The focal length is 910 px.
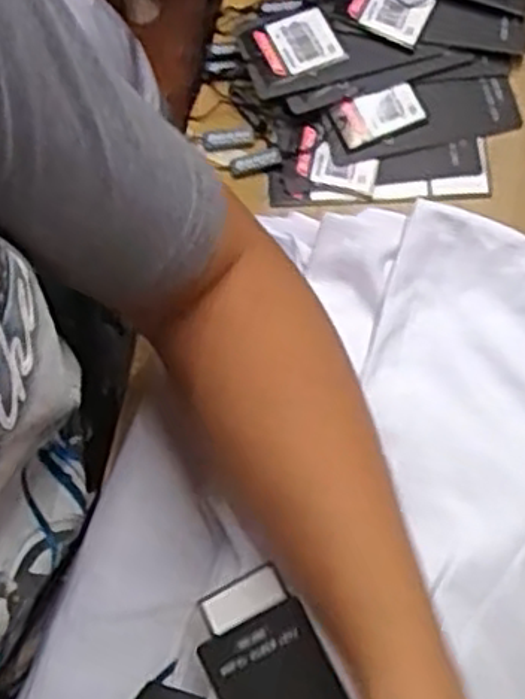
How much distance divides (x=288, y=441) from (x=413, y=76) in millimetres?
272

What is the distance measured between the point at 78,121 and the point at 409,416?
192 mm

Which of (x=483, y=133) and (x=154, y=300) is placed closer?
(x=154, y=300)

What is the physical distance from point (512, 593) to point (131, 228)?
211 millimetres

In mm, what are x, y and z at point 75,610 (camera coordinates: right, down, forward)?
(-87, 121, 413)

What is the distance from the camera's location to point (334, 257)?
0.418m

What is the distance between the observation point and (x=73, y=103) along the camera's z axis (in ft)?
0.906

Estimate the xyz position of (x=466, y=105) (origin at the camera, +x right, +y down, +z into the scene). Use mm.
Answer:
(113, -134, 522)

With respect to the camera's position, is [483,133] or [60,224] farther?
[483,133]

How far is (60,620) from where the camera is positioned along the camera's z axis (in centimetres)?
41.3

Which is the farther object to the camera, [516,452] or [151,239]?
[516,452]

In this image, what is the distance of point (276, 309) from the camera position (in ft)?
1.122

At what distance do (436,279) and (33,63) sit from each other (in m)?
0.213

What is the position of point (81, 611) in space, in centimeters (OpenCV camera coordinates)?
(-8.4, 12.2, 41.4)

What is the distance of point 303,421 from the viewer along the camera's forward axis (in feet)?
1.094

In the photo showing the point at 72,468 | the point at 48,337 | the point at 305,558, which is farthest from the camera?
the point at 72,468

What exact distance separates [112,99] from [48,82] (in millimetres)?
27

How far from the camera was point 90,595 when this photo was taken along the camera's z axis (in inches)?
16.52

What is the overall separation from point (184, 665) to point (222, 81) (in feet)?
1.032

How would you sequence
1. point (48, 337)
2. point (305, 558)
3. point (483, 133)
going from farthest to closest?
1. point (483, 133)
2. point (305, 558)
3. point (48, 337)

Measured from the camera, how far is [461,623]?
1.188 feet

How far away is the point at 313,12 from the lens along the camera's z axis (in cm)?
52.3

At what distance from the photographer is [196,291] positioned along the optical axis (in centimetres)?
34.2
